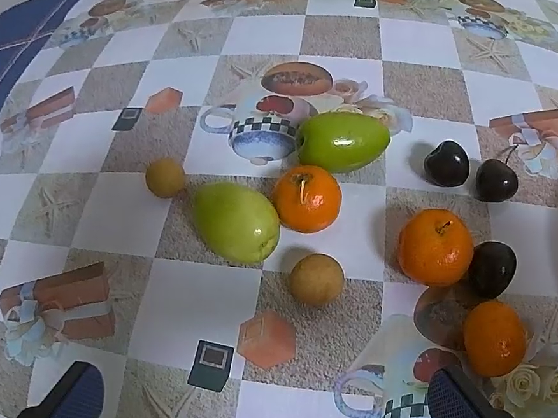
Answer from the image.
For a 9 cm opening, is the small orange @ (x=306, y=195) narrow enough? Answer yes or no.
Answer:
Yes
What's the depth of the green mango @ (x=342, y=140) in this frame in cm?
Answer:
20.7 cm or so.
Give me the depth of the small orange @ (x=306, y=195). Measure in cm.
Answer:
Around 19.6 cm.
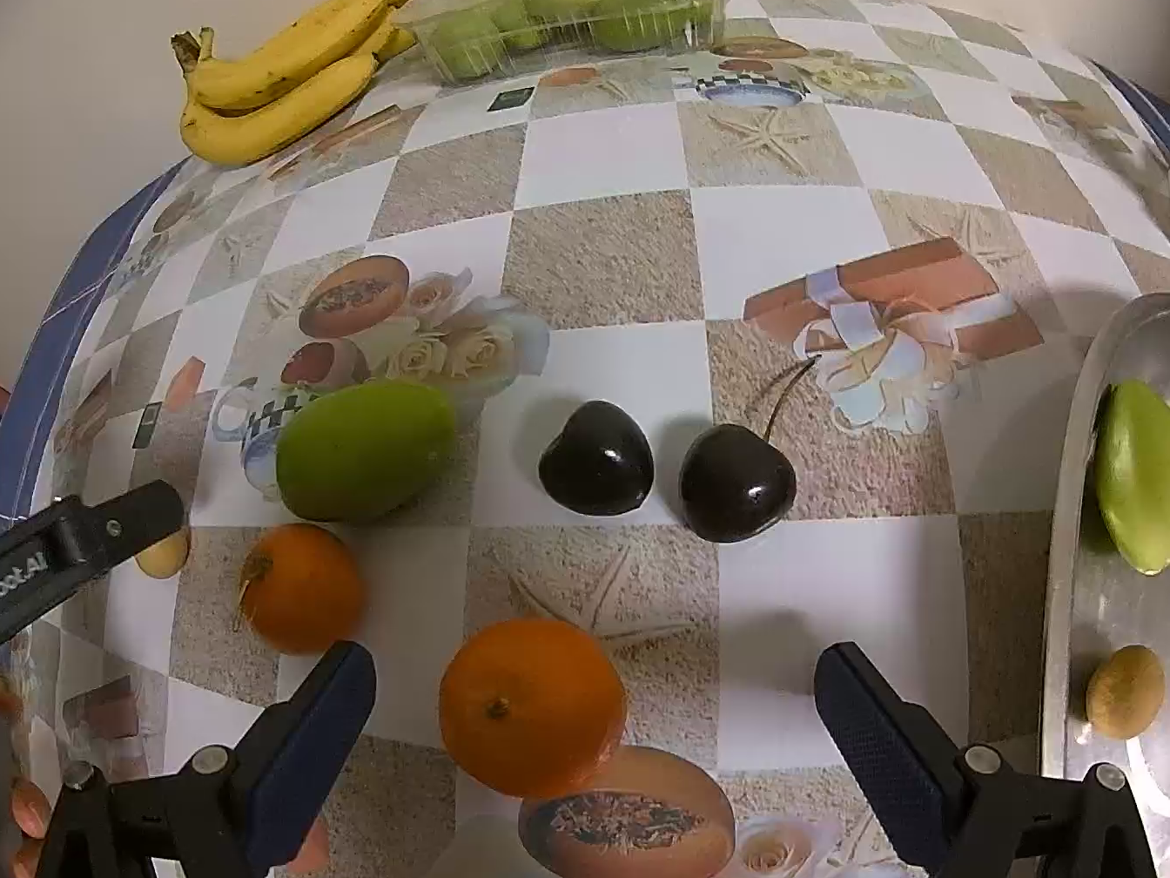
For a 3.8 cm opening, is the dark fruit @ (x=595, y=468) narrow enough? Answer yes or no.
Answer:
Yes
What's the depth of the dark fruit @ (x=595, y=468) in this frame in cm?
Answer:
12.1 cm or so.
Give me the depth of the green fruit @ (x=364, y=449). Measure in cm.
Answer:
Around 12.5 cm.
